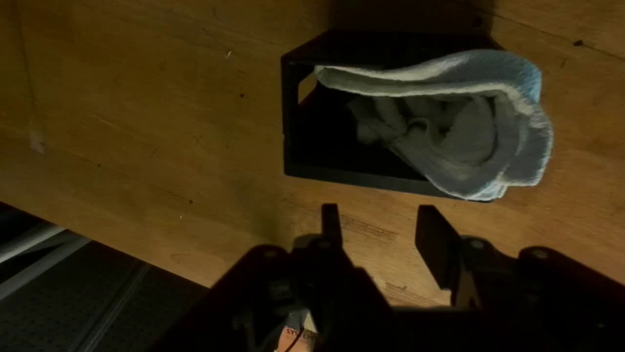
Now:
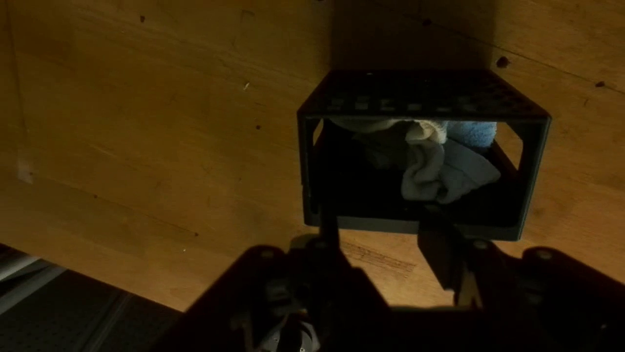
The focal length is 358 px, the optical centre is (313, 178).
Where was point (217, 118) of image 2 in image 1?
[203, 86]
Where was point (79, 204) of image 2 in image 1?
[85, 172]
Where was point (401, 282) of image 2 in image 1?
[384, 250]
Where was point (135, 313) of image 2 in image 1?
[152, 285]
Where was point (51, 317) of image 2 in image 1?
[76, 285]
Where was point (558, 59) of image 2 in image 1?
[533, 18]
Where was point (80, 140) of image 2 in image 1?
[82, 110]
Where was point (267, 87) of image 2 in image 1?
[248, 55]
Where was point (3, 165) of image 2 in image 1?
[17, 135]
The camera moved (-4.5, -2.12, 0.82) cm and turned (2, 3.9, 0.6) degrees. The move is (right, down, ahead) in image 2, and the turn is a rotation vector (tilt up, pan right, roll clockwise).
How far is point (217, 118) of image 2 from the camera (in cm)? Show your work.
In image 1: (203, 86)
Lens distortion: small
With the camera's turn undone = (203, 86) rotated by (-2, -3.9, -0.6) degrees = (176, 99)
Parallax in x = 176 - 217 = -41 px
Pixels from centre = 176 - 313 = -137 px
Depth = (focal length * move right - pixels from centre * move ahead) / parallax = (358 * (-4.5) - (-137) * 0.82) / (-41) = (-1611 - (-112.34)) / (-41) = -1498.66 / (-41) = 36.6 cm
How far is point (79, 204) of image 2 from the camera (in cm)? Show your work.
In image 1: (85, 172)
Lens distortion: small
With the camera's turn undone = (85, 172) rotated by (-2, -3.9, -0.6) degrees = (49, 187)
Parallax in x = 49 - 79 = -30 px
Pixels from centre = 49 - 313 = -264 px
Depth = (focal length * move right - pixels from centre * move ahead) / parallax = (358 * (-4.5) - (-264) * 0.82) / (-30) = (-1611 - (-216.48)) / (-30) = -1394.52 / (-30) = 46.5 cm
